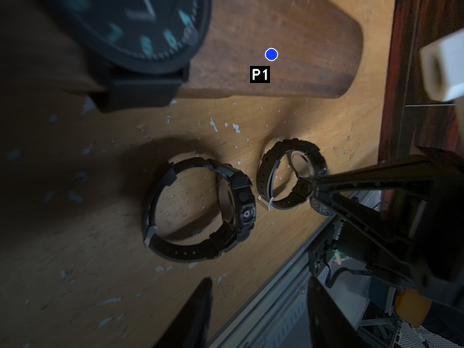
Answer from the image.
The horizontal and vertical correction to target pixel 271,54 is 0.7cm right and 9.5cm up.
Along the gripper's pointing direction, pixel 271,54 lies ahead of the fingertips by 4.3cm.
